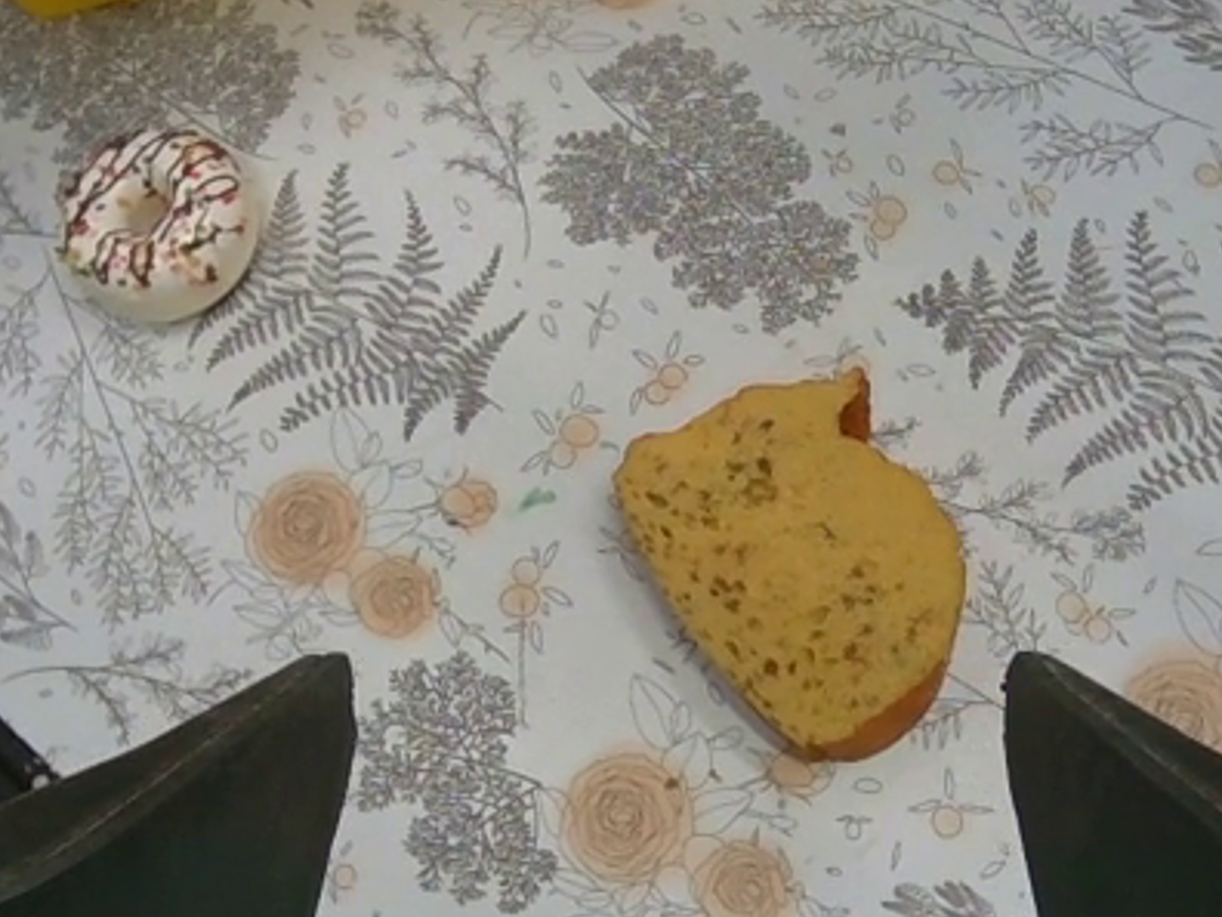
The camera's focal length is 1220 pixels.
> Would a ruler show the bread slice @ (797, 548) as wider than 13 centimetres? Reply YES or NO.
NO
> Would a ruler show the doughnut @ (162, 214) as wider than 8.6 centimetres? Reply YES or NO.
NO
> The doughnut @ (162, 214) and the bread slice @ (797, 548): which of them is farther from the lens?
doughnut
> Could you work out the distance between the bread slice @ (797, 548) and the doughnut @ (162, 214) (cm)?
26
